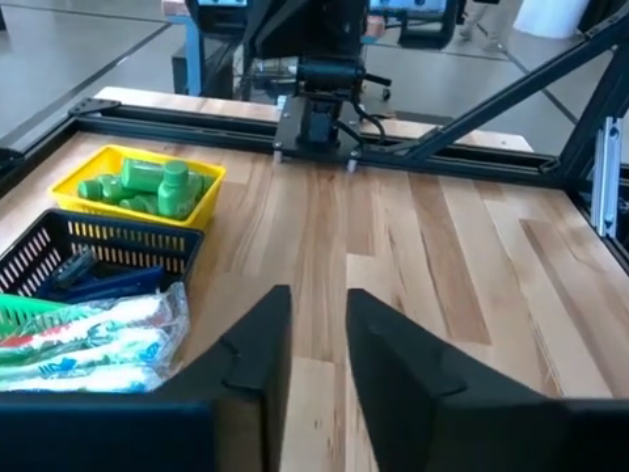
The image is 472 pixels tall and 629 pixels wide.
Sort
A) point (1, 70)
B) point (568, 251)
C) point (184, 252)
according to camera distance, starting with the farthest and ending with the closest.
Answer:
1. point (1, 70)
2. point (568, 251)
3. point (184, 252)

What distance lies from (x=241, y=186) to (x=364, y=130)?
0.824ft

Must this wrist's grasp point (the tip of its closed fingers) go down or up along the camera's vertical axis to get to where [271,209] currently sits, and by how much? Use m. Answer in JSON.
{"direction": "up", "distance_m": 0.054}

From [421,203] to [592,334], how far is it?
9.44 inches

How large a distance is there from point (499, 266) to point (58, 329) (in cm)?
43.8

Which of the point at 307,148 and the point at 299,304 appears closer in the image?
the point at 299,304

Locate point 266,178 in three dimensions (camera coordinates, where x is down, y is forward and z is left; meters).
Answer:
(-0.078, 0.584, 0.067)

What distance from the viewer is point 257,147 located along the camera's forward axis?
25.08 inches

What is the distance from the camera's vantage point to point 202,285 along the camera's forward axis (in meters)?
0.410

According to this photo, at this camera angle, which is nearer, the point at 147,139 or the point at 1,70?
the point at 147,139

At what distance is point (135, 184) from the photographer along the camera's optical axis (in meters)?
0.421

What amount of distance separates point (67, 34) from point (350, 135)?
4.564m

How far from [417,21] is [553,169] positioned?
1.500 feet

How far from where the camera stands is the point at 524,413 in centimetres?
4.2

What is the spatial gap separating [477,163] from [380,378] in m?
0.623

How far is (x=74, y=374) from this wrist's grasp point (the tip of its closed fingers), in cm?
21.3

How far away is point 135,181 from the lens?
0.421 metres

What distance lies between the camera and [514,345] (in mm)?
400

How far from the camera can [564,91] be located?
3348mm

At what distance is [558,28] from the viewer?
422.8 cm

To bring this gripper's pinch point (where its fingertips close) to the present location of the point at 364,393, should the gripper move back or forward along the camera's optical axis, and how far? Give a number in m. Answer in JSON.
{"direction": "back", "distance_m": 0.020}

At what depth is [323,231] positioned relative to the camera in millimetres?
502

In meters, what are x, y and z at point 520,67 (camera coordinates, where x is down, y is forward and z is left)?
(-1.500, 3.932, -1.826)

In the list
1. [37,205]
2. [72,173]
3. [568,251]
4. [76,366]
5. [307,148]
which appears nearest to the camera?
[76,366]

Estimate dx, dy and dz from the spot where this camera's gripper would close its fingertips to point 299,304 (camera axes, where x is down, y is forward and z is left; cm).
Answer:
(4.5, 29.6, 1.6)

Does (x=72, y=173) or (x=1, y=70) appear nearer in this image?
(x=72, y=173)

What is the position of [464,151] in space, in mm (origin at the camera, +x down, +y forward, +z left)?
(-130, 674, -229)
